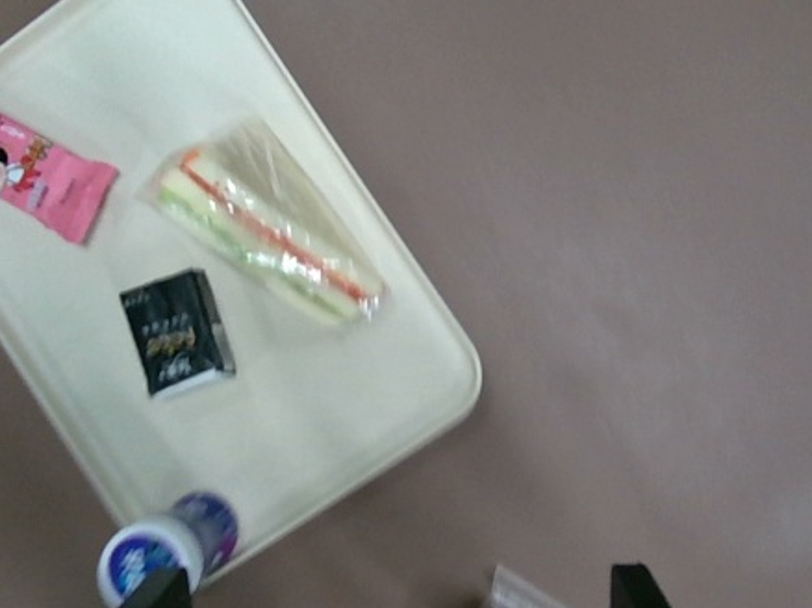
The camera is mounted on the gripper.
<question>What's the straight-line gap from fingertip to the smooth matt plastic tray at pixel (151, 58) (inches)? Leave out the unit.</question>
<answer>17.5</answer>
